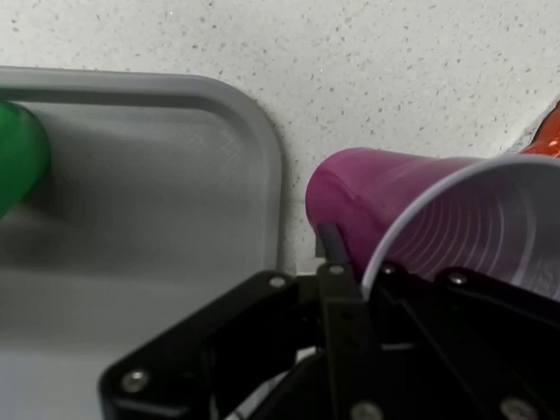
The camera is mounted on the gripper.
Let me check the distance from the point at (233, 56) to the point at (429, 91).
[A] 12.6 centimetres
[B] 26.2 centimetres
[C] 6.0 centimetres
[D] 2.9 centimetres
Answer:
A
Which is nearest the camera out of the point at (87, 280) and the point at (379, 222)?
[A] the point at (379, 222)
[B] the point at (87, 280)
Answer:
A
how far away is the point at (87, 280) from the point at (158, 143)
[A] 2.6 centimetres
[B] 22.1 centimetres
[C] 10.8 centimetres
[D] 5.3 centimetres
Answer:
C
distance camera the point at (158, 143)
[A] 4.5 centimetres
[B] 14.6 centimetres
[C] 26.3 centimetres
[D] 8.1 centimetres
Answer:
C
